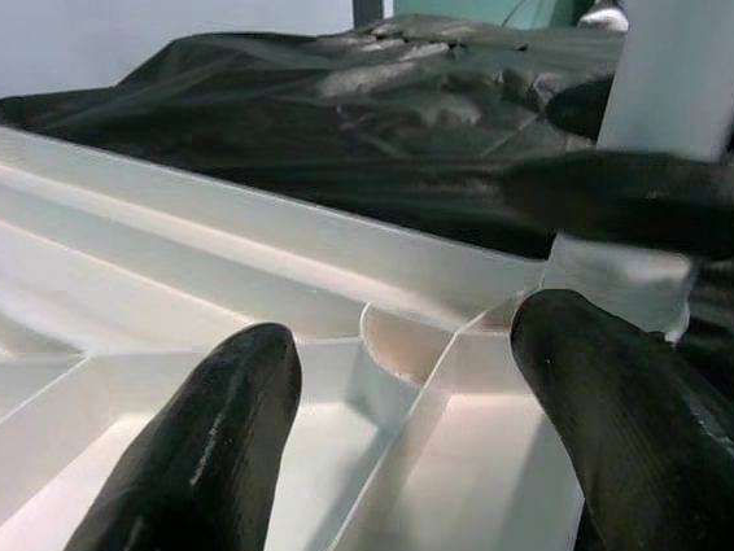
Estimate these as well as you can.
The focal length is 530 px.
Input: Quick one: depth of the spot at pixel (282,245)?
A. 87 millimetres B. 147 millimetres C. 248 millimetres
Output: C. 248 millimetres
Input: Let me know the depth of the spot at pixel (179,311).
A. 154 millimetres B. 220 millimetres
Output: B. 220 millimetres
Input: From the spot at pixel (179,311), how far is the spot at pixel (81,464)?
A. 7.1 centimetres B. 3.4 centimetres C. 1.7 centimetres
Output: A. 7.1 centimetres
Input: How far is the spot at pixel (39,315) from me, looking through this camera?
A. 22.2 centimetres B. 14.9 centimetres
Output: A. 22.2 centimetres
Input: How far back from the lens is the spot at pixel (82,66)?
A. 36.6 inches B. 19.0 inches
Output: B. 19.0 inches
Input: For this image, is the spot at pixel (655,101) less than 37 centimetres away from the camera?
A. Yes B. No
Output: A. Yes
